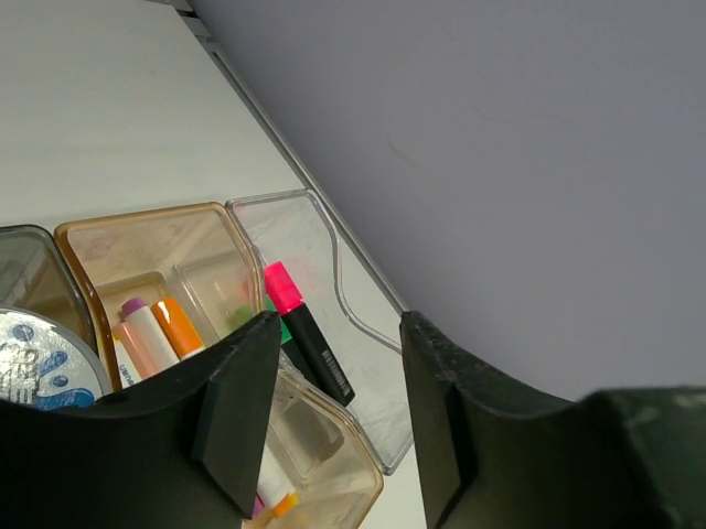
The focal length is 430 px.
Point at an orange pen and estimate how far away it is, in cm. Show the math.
Pixel: (178, 326)
Opposite edges: (165, 333), (189, 319)
Apparent size = sqrt((189 - 165)^2 + (333 - 319)^2) = 28 px
Real size: about 1.4 cm
Depth = focal length * real size / apparent size = 430 * 1.4 / 28 = 21.5 cm
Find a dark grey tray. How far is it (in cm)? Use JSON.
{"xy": [28, 277], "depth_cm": 13.1}
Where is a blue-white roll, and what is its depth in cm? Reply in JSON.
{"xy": [39, 357], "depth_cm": 11.8}
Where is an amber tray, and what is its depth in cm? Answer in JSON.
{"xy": [134, 259], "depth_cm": 20.9}
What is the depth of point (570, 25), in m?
0.331
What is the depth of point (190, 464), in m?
0.071
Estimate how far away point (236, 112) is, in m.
0.377
